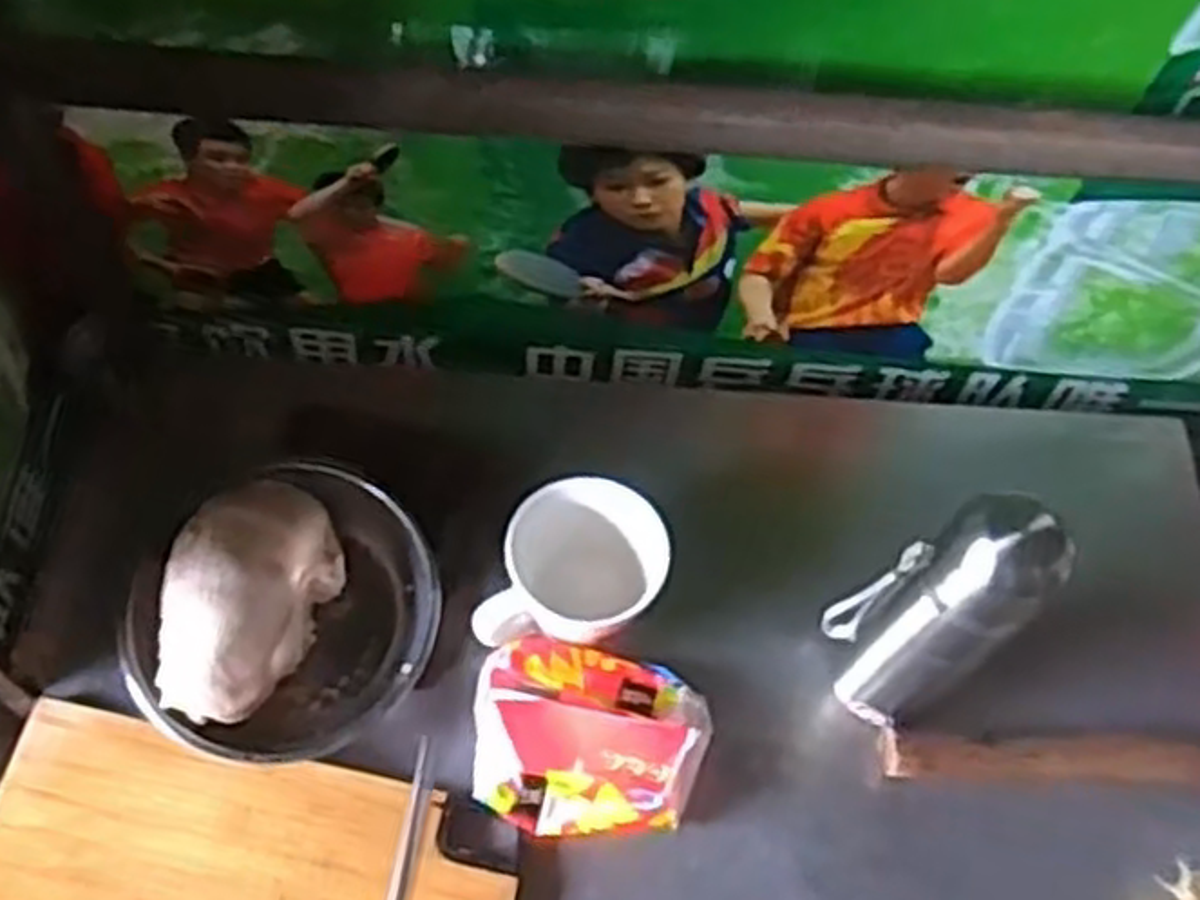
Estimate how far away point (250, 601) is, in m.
0.747
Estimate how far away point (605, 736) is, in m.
0.732
